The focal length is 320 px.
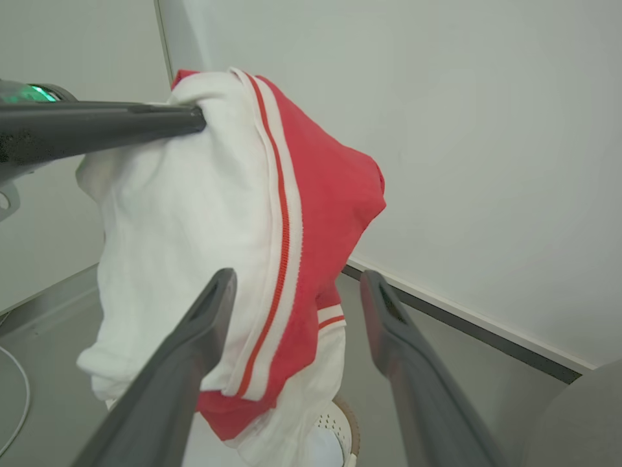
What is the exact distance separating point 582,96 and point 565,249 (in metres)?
0.248

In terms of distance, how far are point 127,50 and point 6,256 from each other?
1.495ft

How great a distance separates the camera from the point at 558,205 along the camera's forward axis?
1.752 feet

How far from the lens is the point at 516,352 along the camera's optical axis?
0.683m

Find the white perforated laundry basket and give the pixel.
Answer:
(352, 431)

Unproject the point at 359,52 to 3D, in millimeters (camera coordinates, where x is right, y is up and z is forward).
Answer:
(96, 364, 665)

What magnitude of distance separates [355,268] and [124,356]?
792 mm

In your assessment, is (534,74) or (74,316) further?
(74,316)

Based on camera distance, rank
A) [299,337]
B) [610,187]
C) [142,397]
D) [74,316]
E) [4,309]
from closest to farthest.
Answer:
1. [142,397]
2. [299,337]
3. [610,187]
4. [4,309]
5. [74,316]

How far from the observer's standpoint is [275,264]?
4.33 inches

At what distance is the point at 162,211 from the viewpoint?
126 mm

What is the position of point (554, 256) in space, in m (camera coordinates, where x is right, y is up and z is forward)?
(0.439, -0.041, 0.566)

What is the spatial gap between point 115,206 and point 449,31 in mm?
610

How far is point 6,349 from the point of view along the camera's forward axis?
1.905 ft

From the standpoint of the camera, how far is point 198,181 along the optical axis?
0.417ft

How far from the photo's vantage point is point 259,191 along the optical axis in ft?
0.389

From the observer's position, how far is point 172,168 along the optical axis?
0.430 ft

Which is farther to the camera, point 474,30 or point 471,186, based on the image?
point 471,186
